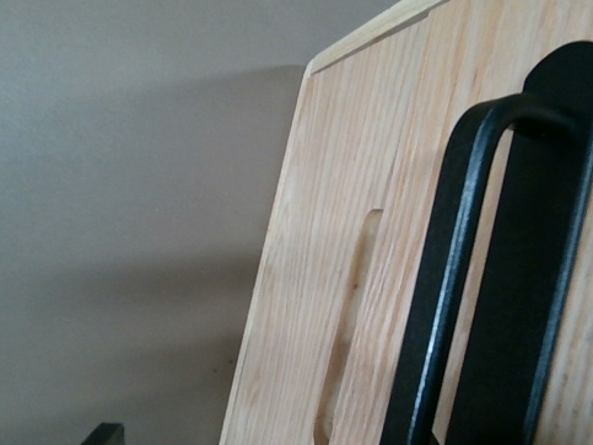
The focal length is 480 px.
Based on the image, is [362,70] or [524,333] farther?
[362,70]

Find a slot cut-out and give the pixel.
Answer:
(346, 323)

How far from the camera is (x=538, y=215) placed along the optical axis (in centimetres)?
13.6

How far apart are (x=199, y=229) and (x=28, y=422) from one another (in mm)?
181

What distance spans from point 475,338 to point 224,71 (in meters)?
0.275

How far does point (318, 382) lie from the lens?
24.7 centimetres

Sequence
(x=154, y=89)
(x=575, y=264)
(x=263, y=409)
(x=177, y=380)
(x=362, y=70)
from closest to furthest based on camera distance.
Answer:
(x=575, y=264)
(x=362, y=70)
(x=263, y=409)
(x=154, y=89)
(x=177, y=380)

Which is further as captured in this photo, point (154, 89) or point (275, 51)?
point (275, 51)

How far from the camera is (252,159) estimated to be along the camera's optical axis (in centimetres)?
36.7

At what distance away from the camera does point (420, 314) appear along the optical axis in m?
0.120

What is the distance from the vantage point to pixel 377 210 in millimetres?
234

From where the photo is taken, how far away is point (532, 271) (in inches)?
5.26

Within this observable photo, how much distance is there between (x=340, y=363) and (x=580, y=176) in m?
0.151

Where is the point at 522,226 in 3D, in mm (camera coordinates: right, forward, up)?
(66, 140, -1)

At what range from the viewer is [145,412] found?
354mm

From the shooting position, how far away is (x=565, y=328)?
0.410 feet

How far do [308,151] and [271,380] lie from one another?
0.510 feet

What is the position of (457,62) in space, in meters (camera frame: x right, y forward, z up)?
(0.063, 0.189, 0.062)
